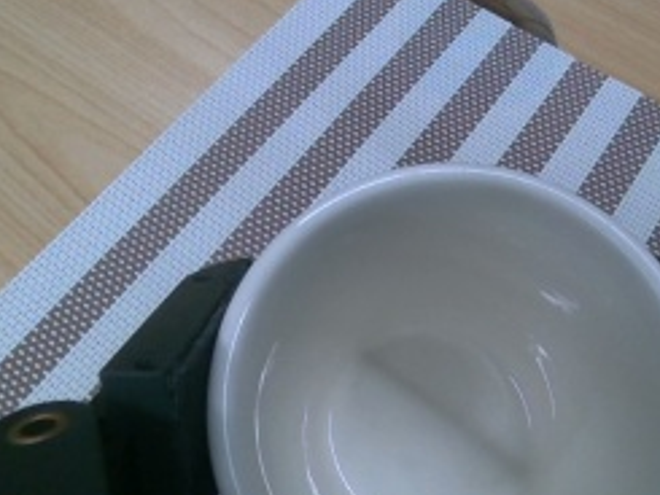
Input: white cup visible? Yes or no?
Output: Yes
